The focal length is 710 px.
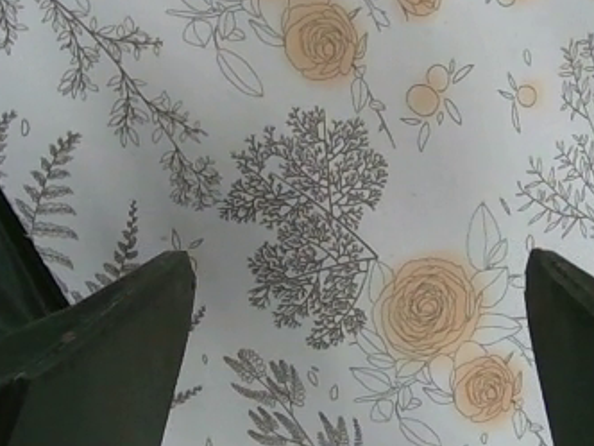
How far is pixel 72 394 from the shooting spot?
9.4cm

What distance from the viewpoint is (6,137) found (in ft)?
0.749

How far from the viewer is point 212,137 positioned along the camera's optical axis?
0.239 metres

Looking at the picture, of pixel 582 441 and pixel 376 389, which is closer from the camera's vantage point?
pixel 582 441

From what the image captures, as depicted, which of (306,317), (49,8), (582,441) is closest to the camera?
(582,441)

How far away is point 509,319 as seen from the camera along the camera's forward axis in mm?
270

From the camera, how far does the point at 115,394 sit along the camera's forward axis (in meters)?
0.109

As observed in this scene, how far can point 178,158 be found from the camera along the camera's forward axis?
23.9 centimetres

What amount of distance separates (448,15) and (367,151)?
0.058 metres

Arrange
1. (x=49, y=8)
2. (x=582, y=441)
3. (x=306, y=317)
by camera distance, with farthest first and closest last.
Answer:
(x=306, y=317)
(x=49, y=8)
(x=582, y=441)

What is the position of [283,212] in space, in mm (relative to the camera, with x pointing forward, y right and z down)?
(248, -4, -4)

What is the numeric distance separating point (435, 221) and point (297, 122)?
6.3 cm

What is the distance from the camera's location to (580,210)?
10.59 inches

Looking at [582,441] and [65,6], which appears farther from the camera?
[65,6]

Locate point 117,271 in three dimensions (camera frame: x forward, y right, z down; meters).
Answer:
(0.241, -0.059, 0.016)

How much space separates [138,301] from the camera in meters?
0.118

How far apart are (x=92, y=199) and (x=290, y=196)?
0.215 ft

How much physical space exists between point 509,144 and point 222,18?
0.376ft

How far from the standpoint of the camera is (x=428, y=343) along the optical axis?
0.266 meters

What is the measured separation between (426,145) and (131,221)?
106 millimetres

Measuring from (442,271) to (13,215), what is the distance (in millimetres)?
149

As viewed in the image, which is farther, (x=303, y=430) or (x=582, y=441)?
(x=303, y=430)

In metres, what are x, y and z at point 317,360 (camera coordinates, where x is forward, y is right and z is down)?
(0.258, 0.008, 0.050)
